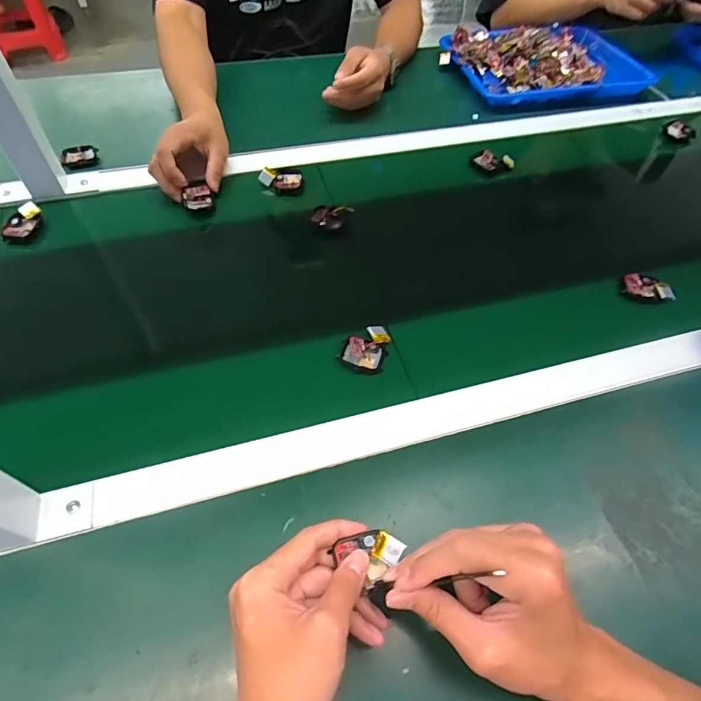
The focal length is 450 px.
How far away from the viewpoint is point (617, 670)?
27.1 centimetres

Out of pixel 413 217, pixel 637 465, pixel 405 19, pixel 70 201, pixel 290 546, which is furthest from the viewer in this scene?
pixel 405 19

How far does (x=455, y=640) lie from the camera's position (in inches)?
10.73

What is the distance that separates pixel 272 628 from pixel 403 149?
601 mm

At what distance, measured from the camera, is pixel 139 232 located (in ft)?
2.047

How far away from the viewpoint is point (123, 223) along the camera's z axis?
2.026ft

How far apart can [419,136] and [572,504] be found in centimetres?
54.2

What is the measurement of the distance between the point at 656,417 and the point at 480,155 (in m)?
0.431

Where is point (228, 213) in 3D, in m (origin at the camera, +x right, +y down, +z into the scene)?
(-0.163, -0.184, 0.609)

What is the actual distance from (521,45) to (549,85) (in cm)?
9.6

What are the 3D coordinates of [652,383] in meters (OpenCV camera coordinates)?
(0.289, 0.032, 0.436)

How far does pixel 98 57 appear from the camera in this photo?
219.6cm

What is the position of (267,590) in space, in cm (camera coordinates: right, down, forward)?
(-5.1, 14.7, 27.8)

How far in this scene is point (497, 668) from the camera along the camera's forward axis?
0.260 m

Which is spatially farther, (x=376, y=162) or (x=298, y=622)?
(x=376, y=162)

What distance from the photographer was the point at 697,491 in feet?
1.302

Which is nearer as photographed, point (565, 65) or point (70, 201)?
point (70, 201)

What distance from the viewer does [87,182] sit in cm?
59.8

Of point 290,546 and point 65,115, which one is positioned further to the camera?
point 65,115

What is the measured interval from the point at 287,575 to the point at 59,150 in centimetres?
63.3

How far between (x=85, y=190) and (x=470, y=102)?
1.996 ft

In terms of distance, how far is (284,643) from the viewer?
0.262m

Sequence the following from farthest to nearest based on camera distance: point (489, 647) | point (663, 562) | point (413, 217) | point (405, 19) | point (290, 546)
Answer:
point (405, 19)
point (413, 217)
point (663, 562)
point (290, 546)
point (489, 647)
